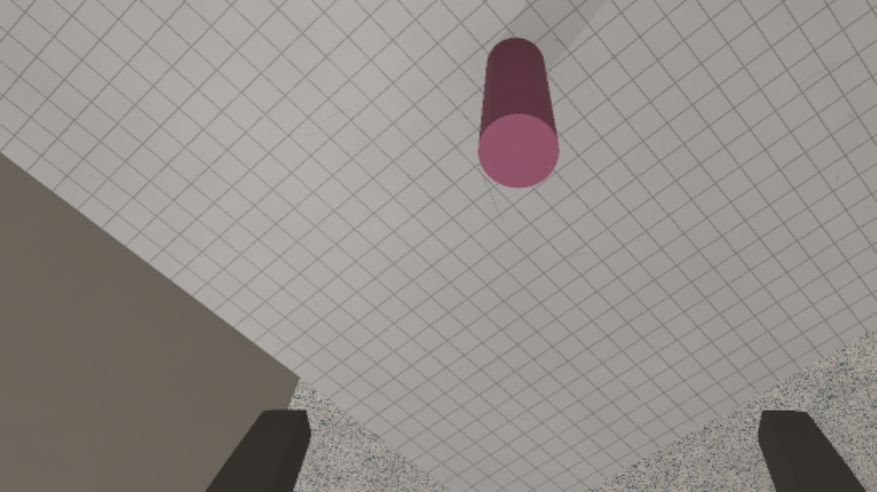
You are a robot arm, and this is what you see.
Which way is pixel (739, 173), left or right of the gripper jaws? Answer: Easy: right.
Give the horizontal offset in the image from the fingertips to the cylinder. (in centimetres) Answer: Estimate: 0.4 cm left.
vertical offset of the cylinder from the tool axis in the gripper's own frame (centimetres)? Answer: 3.0 cm up.
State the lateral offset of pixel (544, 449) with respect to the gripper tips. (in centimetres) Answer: Best guess: 0.9 cm right.
